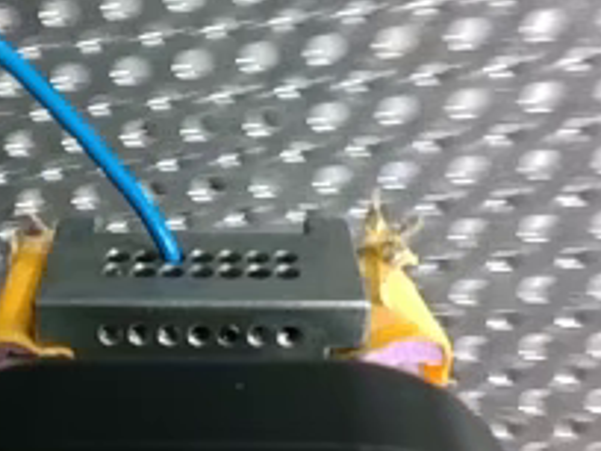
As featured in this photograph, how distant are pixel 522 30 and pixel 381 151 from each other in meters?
0.05

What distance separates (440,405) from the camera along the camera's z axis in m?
0.09

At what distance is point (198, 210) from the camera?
285mm

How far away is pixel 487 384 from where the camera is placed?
0.30m

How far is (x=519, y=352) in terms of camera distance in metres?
0.29

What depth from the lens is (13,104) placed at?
0.28 m

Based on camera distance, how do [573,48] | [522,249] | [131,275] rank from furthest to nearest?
[522,249], [573,48], [131,275]

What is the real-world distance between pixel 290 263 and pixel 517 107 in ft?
0.53

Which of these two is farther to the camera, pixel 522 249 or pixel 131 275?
pixel 522 249

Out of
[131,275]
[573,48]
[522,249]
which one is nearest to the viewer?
[131,275]

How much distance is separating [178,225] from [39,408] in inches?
8.22

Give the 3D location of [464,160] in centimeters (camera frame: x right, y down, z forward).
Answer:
(4.8, -1.9, 27.2)

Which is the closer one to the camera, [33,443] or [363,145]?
[33,443]

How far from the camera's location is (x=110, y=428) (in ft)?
0.25

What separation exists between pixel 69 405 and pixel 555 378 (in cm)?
24.1

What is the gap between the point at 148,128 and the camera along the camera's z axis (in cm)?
27.7

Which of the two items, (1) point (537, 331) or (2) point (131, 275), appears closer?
(2) point (131, 275)

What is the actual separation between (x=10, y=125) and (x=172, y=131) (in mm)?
55

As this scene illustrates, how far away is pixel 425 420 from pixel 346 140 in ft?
0.64

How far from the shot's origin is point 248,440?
7.8 cm

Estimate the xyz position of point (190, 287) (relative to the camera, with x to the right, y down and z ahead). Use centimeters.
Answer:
(-1.5, 0.8, 11.6)

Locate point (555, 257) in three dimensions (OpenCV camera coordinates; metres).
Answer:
(0.077, 0.010, 0.280)

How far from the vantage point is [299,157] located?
0.28 metres
